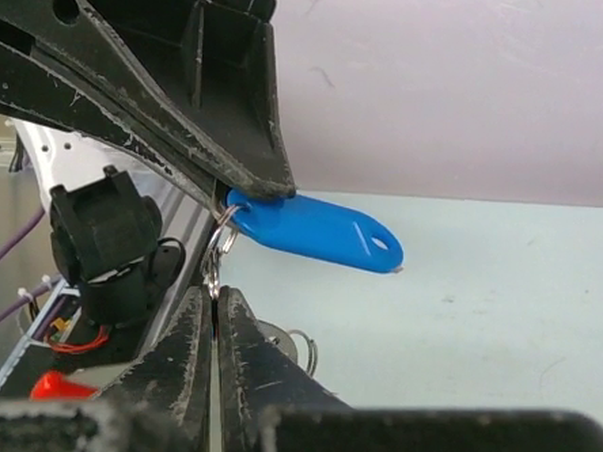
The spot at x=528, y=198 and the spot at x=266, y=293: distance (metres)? 0.386 metres
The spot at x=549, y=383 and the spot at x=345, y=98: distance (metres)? 0.390 metres
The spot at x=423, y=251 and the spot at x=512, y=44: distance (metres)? 0.248 metres
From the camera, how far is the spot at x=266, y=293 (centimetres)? 57.9 centimetres
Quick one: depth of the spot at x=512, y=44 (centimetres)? 66.8 centimetres
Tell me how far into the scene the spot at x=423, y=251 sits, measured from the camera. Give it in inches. 24.9 inches
